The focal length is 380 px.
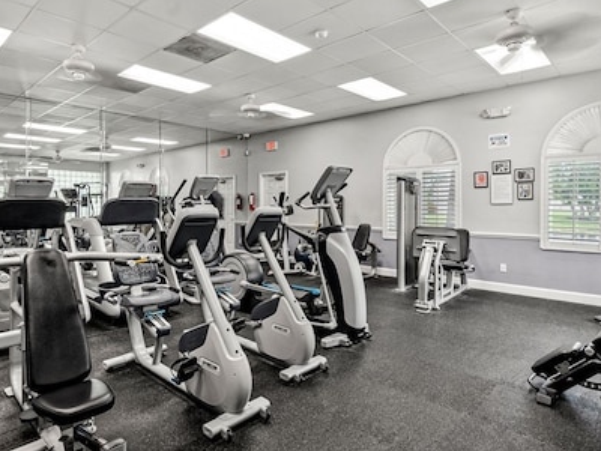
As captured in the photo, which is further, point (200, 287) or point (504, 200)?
point (504, 200)

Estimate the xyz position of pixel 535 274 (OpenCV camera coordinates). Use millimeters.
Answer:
(3283, 669, 5742)

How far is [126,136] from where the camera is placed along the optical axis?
336 inches

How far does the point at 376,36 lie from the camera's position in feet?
13.2

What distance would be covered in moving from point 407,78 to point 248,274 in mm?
3484

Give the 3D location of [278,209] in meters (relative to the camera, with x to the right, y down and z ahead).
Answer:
(-0.19, -0.13, 3.04)

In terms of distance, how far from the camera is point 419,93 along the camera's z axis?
6085 millimetres

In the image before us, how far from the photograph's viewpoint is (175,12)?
132 inches

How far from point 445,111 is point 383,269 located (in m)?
2.89

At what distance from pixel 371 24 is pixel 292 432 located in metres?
3.59

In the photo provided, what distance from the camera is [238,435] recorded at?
2.24m

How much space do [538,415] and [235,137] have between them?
8.15 m

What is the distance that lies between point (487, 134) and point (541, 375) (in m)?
4.13

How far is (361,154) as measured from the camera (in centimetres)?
732

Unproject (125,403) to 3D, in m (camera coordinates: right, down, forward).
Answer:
(-1.17, 1.17, 2.50)

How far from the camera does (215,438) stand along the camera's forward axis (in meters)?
2.17

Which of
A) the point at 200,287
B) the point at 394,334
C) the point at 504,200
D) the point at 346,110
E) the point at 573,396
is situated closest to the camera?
the point at 200,287

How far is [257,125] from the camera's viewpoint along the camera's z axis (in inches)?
329

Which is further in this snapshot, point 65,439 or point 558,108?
point 558,108

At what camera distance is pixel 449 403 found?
271 centimetres

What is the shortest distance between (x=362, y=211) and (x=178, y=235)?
5.46 meters

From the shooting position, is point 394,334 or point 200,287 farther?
point 394,334

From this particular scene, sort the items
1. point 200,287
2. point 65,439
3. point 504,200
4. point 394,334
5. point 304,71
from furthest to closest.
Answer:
point 504,200 > point 304,71 > point 394,334 > point 200,287 > point 65,439
